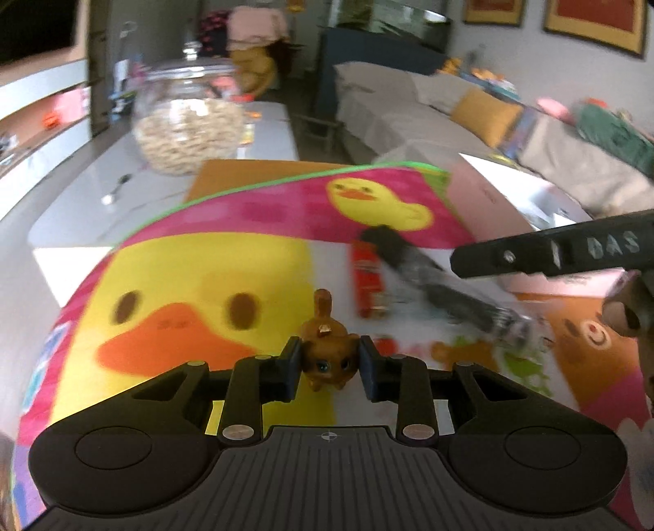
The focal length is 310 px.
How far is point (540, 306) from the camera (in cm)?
25.1
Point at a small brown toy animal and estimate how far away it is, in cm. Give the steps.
Pixel: (327, 347)
Endpoints: (303, 341), (358, 337)
Size in pixels = √((358 − 303)² + (341 − 337)²) = 55 px
Physical size ≈ 2.5 cm
Distance from the camera = focal length × physical size ÷ size in pixels = 310 × 2.5 ÷ 55 = 14.1 cm
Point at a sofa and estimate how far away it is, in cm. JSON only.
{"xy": [402, 121], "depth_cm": 119.6}
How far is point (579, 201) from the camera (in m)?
0.83
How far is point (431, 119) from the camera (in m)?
1.32
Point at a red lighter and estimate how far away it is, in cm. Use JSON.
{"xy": [367, 278], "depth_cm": 24.4}
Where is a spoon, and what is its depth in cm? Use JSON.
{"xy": [113, 194], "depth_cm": 51.9}
